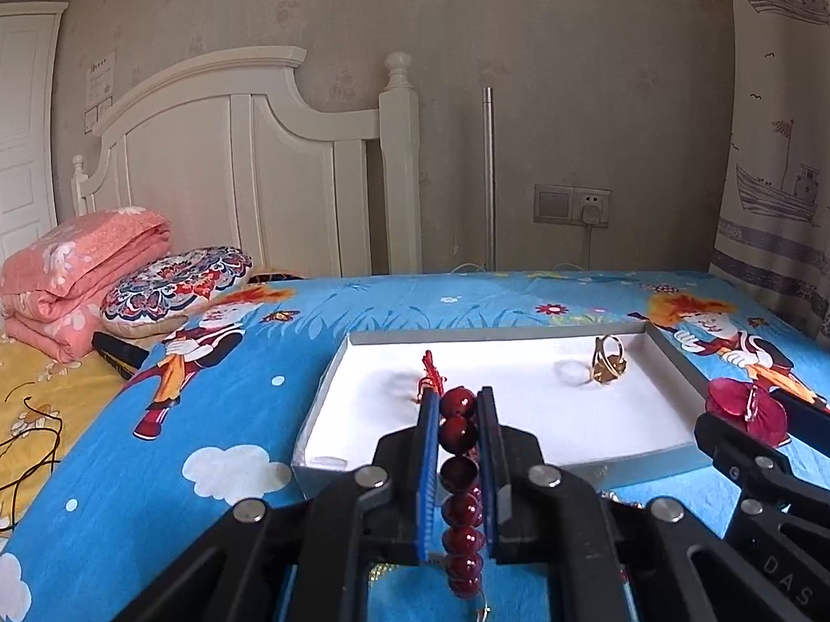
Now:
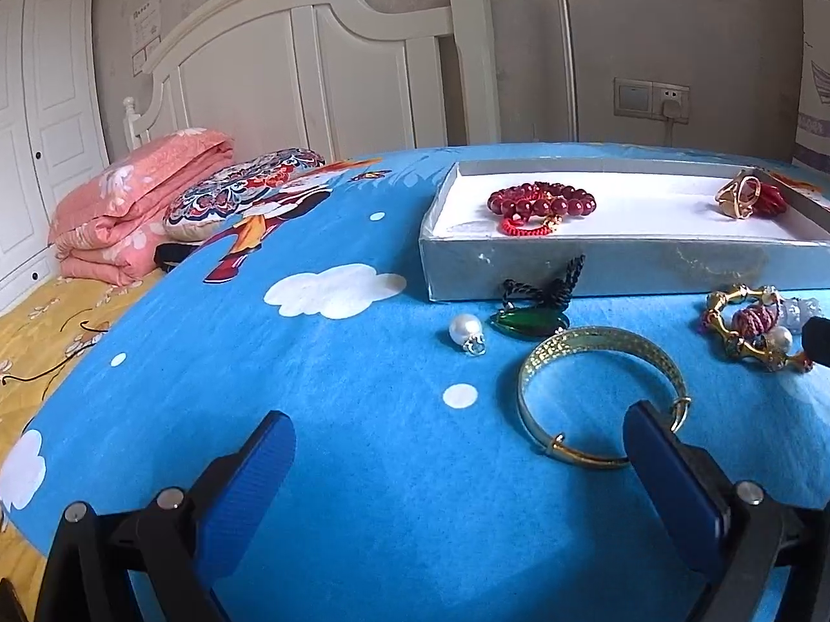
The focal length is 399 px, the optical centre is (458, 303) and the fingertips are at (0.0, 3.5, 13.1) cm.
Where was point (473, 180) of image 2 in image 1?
[363, 352]
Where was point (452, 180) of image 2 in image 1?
[341, 355]
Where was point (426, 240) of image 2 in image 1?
[297, 466]
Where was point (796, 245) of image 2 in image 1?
[636, 457]
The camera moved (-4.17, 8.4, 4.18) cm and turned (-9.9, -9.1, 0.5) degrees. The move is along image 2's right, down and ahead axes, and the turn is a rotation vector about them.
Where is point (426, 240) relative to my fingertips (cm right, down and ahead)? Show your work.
In image 1: (297, 466)
Lens distortion: too large to triangulate
Depth by eye ≈ 17.9 cm
Right of the camera = (x − centre x) × depth ÷ focal length = (426 − 458) × 17.9 ÷ 399 = -1.4 cm
Down from the camera = (y − centre y) × depth ÷ focal length = (240 − 303) × 17.9 ÷ 399 = -2.8 cm
From the fingertips = (right, down, depth) − fingertips = (-1.4, -2.8, 17.9) − (0.0, 3.5, 13.1) = (-1.4, -6.3, 4.8) cm
Would the fingertips close on that exact spot? no
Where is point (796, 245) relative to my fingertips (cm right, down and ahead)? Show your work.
In image 1: (636, 457)
Lens distortion: too large to triangulate
Depth by eye ≈ 15.6 cm
Right of the camera ≈ 18.3 cm
Down from the camera ≈ -3.1 cm
From the fingertips = (right, down, depth) − fingertips = (18.3, -3.1, 15.6) − (0.0, 3.5, 13.1) = (18.3, -6.6, 2.5) cm
Would the fingertips close on that exact spot? no
